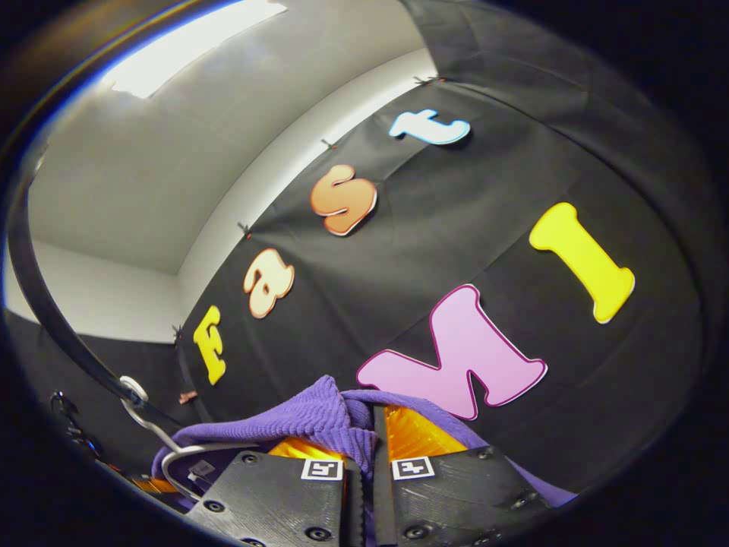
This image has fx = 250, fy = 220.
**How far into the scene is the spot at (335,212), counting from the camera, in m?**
0.701 m

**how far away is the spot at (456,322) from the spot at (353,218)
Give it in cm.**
41.4 cm

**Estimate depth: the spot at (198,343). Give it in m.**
0.884 m

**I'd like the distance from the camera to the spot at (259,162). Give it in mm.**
1553 mm

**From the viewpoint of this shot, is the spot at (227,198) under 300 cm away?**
yes

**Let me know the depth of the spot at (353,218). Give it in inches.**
26.1 in

